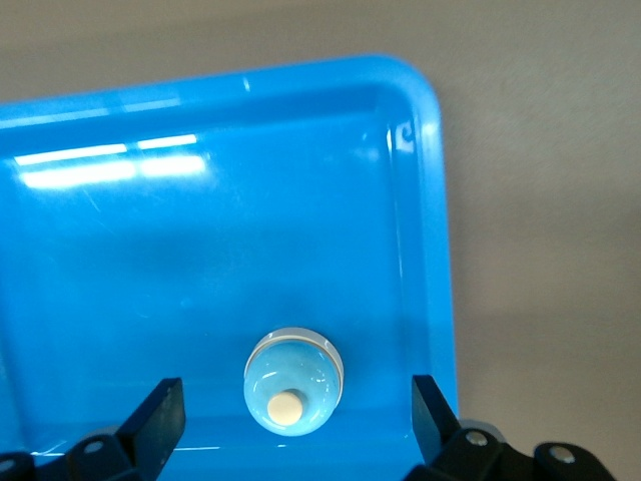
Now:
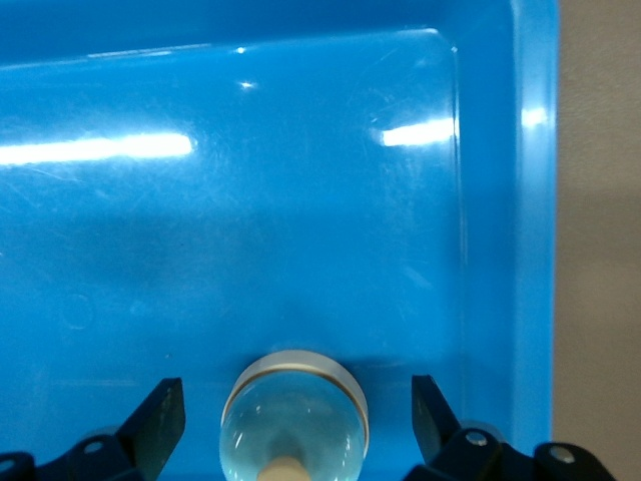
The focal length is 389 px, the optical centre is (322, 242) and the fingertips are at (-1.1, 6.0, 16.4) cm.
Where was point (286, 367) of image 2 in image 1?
[286, 337]
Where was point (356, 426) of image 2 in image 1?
[333, 376]
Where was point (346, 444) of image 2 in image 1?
[325, 388]
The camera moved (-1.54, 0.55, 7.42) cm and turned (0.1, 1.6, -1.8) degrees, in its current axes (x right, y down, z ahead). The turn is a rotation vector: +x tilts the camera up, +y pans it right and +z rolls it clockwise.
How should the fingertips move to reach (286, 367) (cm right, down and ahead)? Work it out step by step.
In image 1: (286, 337)
Lens distortion: small
Corrected for the turn = (286, 337) rotated by (-0.1, -1.6, 1.8) degrees = (272, 337)
Shift in y = 337 − 367 = -30 px
Pixels from centre = 337 − 242 = 95 px
Depth = (focal length × move down − pixels from centre × move ahead) / shift = (389 × 0.55 − 95 × 7.42) / (-30) = (213.95 − 704.9) / (-30) = -490.95 / (-30) = 16.4 cm
Right of the camera = (x − centre x) × depth / focal length = (286 − 322) × 16.4 / 389 = -1.5 cm
Down from the camera = (y − centre y) × depth / focal length = (367 − 242) × 16.4 / 389 = 5.3 cm
Offset = (right, down, depth) − fingertips = (-1.5, 5.3, 16.4) − (-1.1, 6.0, 16.4) = (-0.4, -0.7, 0.0) cm
Would the fingertips close on that exact spot? yes
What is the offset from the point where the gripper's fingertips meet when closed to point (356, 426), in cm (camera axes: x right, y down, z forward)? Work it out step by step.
In image 1: (333, 376)
Lens distortion: small
Corrected for the turn = (333, 376) rotated by (-0.1, -1.6, 1.8) degrees = (318, 377)
Shift in y = 377 − 426 = -49 px
Pixels from centre = 377 − 242 = 135 px
Depth = (focal length × move down − pixels from centre × move ahead) / shift = (389 × 0.55 − 135 × 7.42) / (-49) = (213.95 − 1001.7) / (-49) = -787.75 / (-49) = 16.1 cm
Right of the camera = (x − centre x) × depth / focal length = (356 − 322) × 16.1 / 389 = 1.4 cm
Down from the camera = (y − centre y) × depth / focal length = (426 − 242) × 16.1 / 389 = 7.6 cm
Offset = (right, down, depth) − fingertips = (1.4, 7.6, 16.1) − (-1.1, 6.0, 16.4) = (2.5, 1.6, -0.3) cm
Would the fingertips close on that exact spot? maybe
